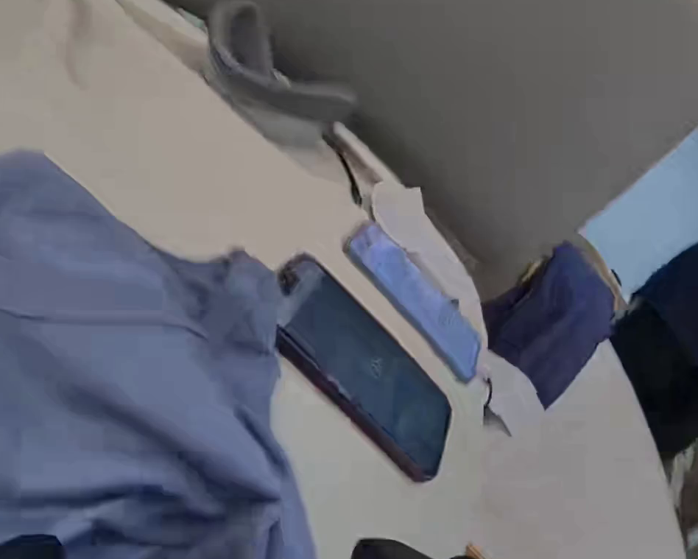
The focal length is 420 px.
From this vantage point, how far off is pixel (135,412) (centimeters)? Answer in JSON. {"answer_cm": 13.7}
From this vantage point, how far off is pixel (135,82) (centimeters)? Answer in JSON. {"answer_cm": 29.2}
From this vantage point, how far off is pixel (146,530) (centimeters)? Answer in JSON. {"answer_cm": 12.1}
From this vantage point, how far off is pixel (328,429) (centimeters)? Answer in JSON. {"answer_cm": 21.9}
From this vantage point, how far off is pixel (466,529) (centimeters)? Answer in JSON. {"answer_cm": 26.1}
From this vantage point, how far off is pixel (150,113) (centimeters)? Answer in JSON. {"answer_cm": 27.6}
